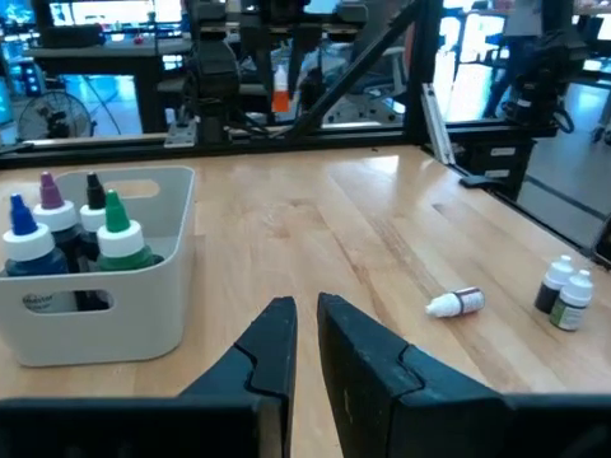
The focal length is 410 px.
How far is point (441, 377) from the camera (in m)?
0.063
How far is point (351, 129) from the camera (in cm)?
78.2
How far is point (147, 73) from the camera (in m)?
1.049
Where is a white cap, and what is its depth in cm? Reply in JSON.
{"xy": [27, 247], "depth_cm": 25.3}
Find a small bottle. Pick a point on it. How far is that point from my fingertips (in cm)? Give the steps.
Where the fingertips would meet: at (302, 305), depth: about 11.0 cm
Small bottle: at (573, 300), depth: about 29.9 cm
Forward = object depth - fingertip depth = 29.9 - 11.0 = 18.9 cm
Right of the fingertips: about 21.6 cm
Down from the fingertips: about 3.0 cm
Straight-line distance = sqrt(forward^2 + right^2 + down^2) = sqrt(18.9^2 + 21.6^2 + 3.0^2) = 28.9 cm
